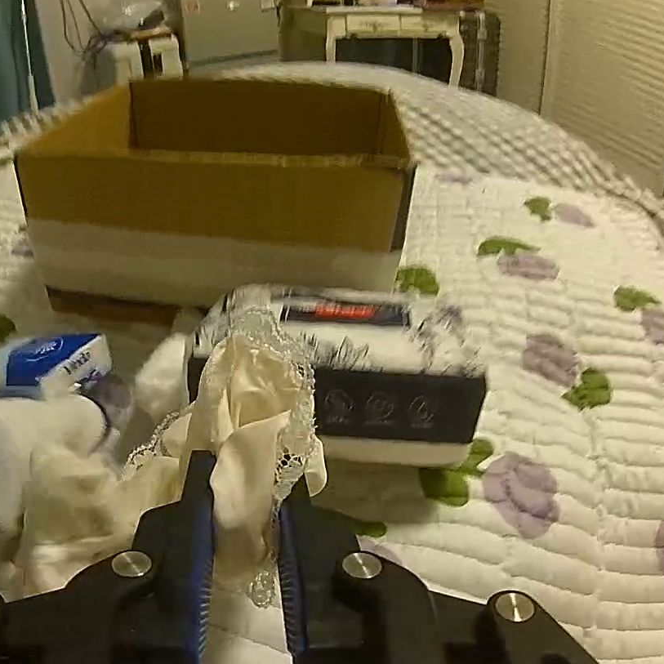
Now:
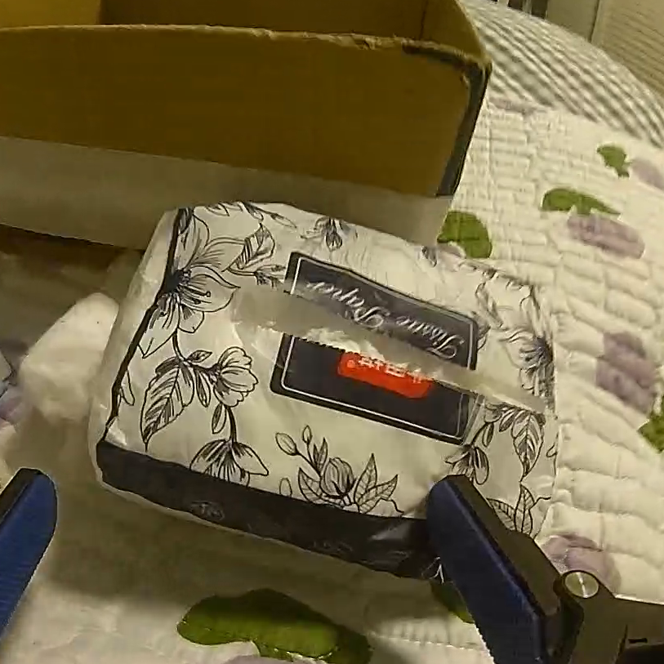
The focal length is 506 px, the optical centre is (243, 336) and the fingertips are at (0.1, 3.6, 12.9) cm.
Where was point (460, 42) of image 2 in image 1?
[398, 150]
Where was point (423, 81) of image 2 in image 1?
[375, 183]
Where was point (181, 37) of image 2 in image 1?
[214, 165]
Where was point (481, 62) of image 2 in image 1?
[409, 166]
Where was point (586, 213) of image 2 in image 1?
[511, 253]
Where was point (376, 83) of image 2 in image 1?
[344, 187]
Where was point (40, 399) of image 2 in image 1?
[148, 402]
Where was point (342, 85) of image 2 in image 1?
[322, 189]
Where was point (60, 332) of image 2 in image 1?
[159, 358]
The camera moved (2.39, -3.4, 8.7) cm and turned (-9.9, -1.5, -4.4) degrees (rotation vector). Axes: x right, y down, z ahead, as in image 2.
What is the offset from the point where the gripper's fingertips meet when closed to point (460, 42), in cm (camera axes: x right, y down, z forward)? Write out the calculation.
Same point in image 1: (398, 150)
Lens distortion: too large to triangulate
Depth ≈ 16.1 cm
Right of the camera ≈ 8.5 cm
Down from the camera ≈ -11.6 cm
Offset = (right, down, depth) - fingertips = (8.5, -11.6, 16.1) - (0.1, 3.6, 12.9) = (8.4, -15.2, 3.2) cm
Would the fingertips close on that exact spot? no
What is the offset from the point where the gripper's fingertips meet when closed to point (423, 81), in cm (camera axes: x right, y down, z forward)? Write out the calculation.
Same point in image 1: (375, 183)
Lens distortion: too large to triangulate
Depth ≈ 12.3 cm
Right of the camera ≈ 5.1 cm
Down from the camera ≈ -7.2 cm
Offset = (right, down, depth) - fingertips = (5.1, -7.2, 12.3) - (0.1, 3.6, 12.9) = (5.0, -10.8, -0.6) cm
Would the fingertips close on that exact spot? no
